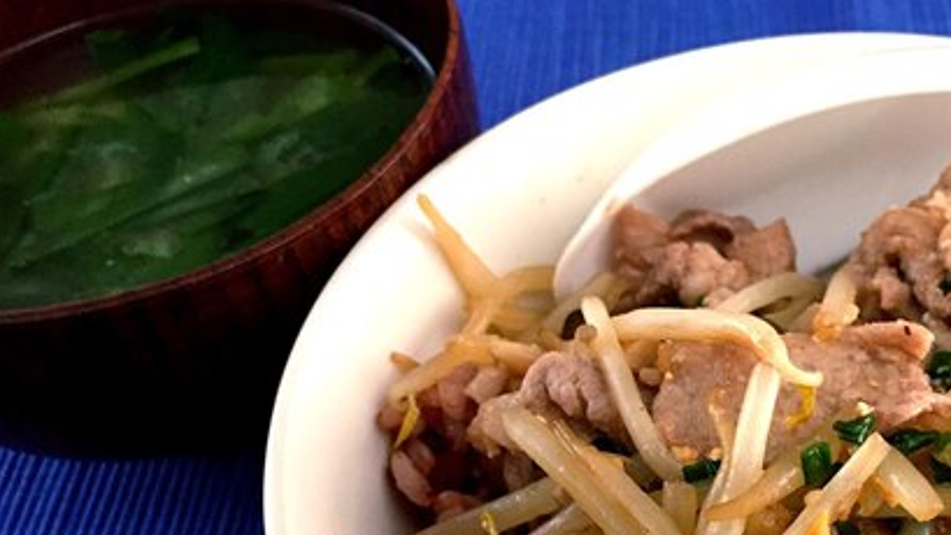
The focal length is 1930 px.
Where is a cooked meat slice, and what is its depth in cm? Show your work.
Position in the image: (796, 417)
Opposite edges: (652, 405), (924, 371)
Span in the image = √((924 − 652)² + (405 − 371)²) = 274 px
Physical span ≈ 3.7 cm
Distance from the camera = focal length × physical span / span in the image = 1930 × 3.7 / 274 = 26.1 cm
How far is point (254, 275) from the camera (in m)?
0.281
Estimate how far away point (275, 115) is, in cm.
33.4
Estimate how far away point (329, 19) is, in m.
0.343
